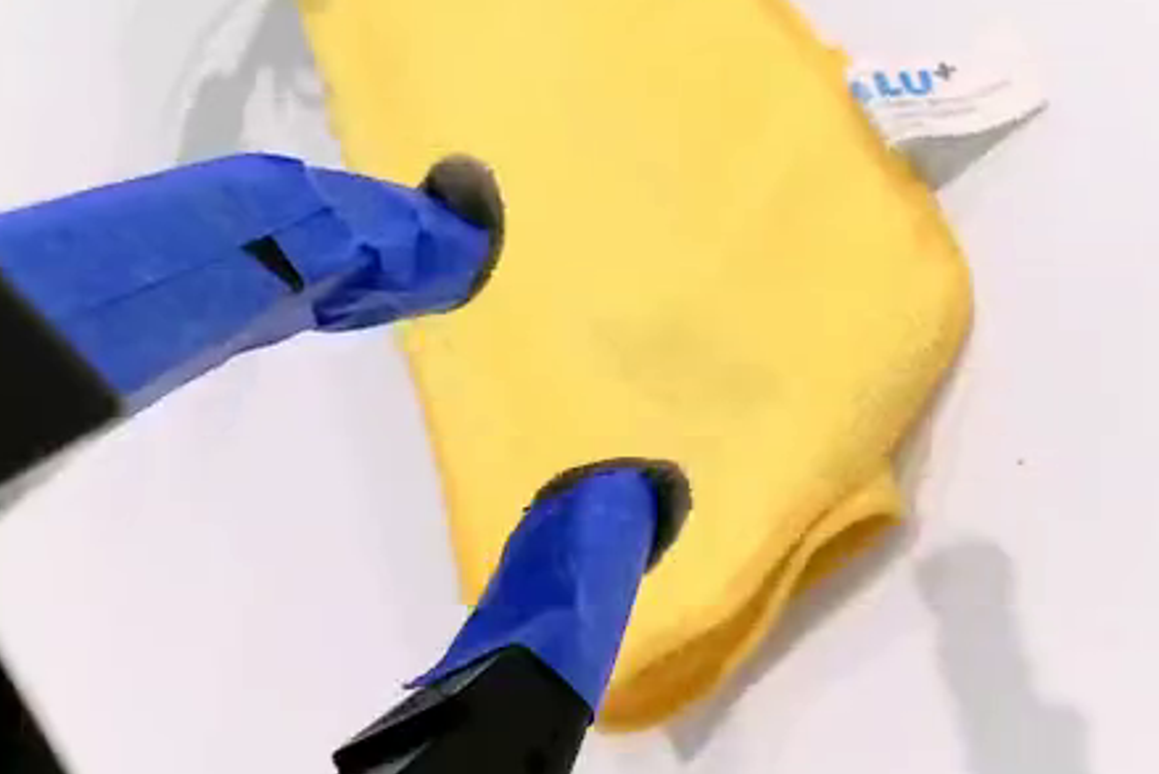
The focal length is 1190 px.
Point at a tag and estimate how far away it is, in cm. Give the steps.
Position in the image: (941, 112)
Edges: (883, 136), (1012, 35)
Span in pixels = √((1012 − 883)² + (136 − 35)²) = 164 px
True span ≈ 3.3 cm
Distance from the camera = focal length × true span / span in pixels = 1190 × 3.3 / 164 = 23.9 cm
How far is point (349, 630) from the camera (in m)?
0.342
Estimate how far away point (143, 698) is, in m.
0.400
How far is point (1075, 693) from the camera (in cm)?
21.7
